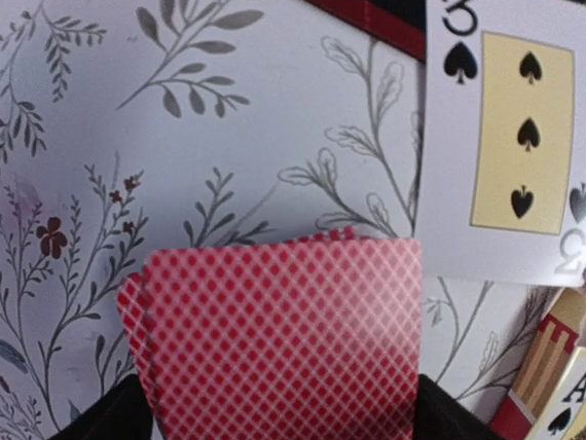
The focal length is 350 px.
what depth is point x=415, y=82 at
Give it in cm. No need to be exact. Looks like 9 cm.
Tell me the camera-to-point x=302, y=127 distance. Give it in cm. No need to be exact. Roughly 9 cm from the viewpoint.
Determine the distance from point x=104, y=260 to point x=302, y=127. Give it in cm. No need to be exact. Around 7 cm.
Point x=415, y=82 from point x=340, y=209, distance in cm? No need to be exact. I get 4 cm.
